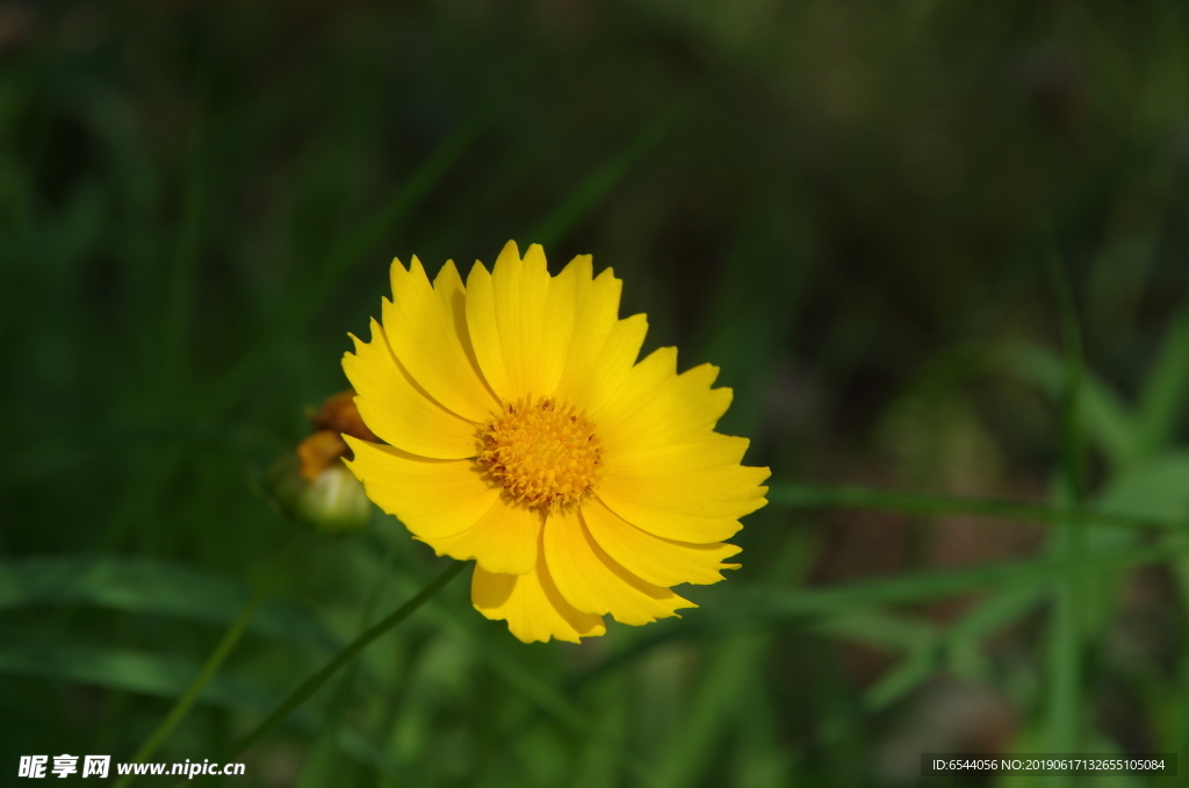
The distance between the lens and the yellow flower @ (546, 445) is 17.0 cm.
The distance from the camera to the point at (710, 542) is 16.3 cm.
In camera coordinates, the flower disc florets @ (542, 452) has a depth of 16.9 cm.
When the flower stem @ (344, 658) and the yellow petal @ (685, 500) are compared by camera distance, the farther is the yellow petal.
